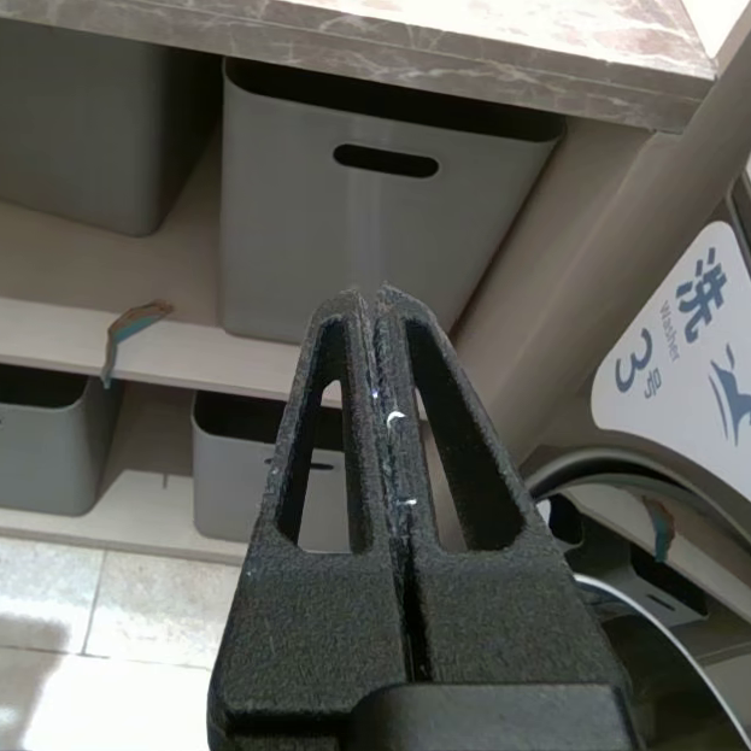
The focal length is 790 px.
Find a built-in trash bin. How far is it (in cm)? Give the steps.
Pixel: (380, 172)
Edges: (222, 194), (500, 239)
Size in pixels = √((500 - 222)² + (239 - 194)²) = 282 px
Actual size ≈ 23.0 cm
Depth = focal length · actual size / size in pixels = 790 · 23.0 / 282 = 64.4 cm
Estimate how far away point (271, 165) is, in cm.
59.8
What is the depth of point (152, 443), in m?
1.173
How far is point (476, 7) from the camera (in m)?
0.423
